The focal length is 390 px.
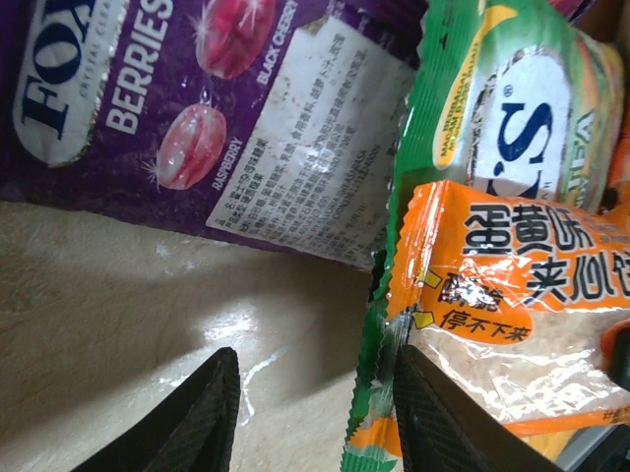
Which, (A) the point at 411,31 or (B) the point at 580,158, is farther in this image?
(B) the point at 580,158

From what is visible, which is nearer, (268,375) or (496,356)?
(496,356)

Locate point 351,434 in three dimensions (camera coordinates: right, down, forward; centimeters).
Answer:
(1.0, 5.0, 9.5)

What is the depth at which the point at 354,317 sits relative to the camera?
136 millimetres

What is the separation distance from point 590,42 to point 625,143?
0.04 metres

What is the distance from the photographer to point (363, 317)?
13.8 cm

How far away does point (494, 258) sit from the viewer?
0.278 ft

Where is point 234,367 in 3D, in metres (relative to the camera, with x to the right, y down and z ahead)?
(-0.018, 0.032, 0.092)

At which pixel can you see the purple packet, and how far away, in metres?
(177, 108), 0.069 metres

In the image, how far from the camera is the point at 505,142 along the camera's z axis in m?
0.09

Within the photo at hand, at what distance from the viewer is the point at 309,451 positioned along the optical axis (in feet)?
0.45

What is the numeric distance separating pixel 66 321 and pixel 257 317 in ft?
0.16

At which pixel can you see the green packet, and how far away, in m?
(512, 108), 0.089 m

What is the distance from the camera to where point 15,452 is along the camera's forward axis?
0.09m

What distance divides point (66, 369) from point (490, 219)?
0.338ft

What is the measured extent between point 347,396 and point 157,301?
0.08m

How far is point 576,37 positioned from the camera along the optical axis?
0.10 m

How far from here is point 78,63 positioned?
0.202 feet

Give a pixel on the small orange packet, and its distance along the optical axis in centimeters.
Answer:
(512,315), 8.9 centimeters

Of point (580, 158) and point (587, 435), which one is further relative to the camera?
point (587, 435)
